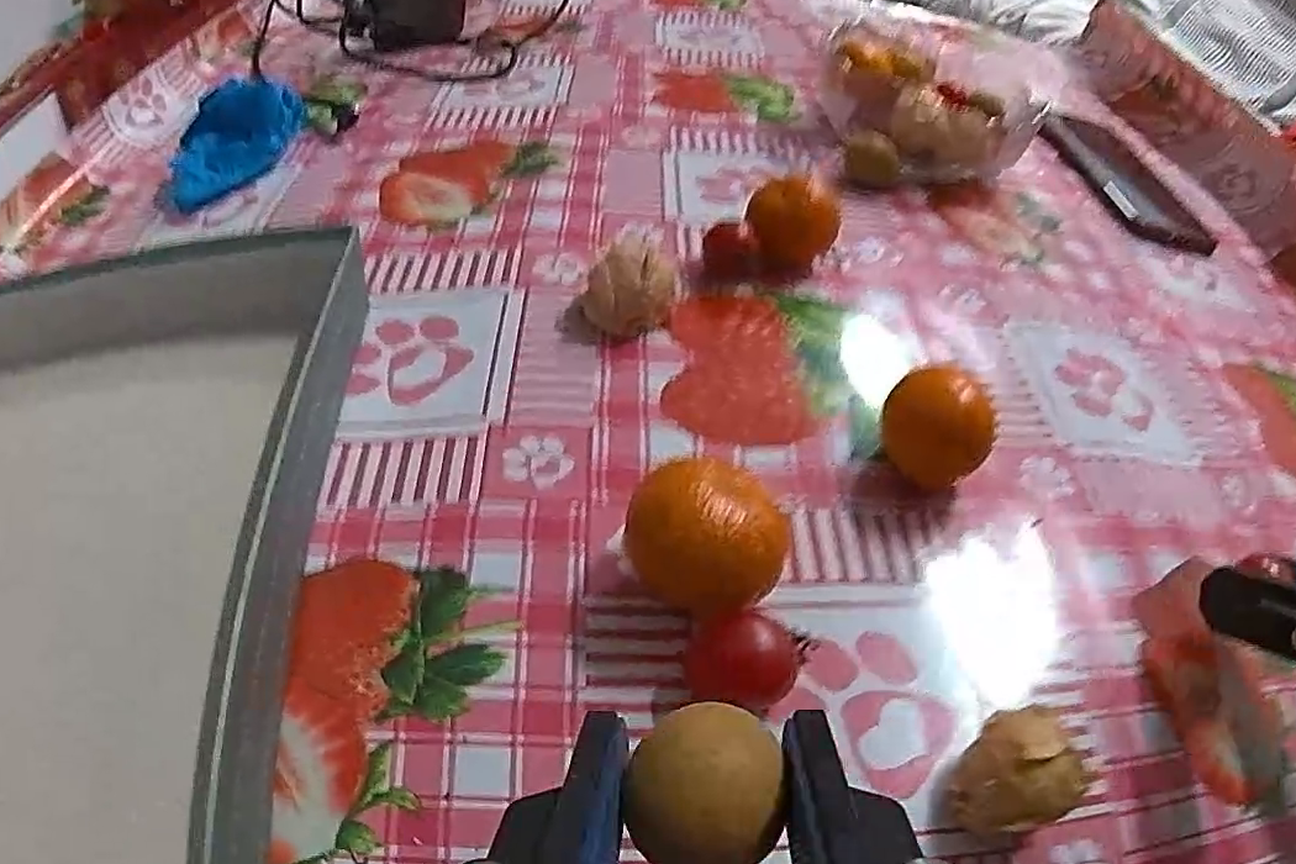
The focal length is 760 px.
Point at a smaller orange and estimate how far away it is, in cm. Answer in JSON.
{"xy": [939, 425], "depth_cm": 19.7}
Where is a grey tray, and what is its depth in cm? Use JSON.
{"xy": [277, 493], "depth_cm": 15.1}
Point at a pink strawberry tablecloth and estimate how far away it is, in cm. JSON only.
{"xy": [1091, 394], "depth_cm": 25.4}
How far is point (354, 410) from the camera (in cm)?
21.2
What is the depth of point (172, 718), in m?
0.146
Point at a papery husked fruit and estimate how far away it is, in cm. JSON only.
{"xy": [1017, 772], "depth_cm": 14.3}
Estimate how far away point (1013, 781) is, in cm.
14.3
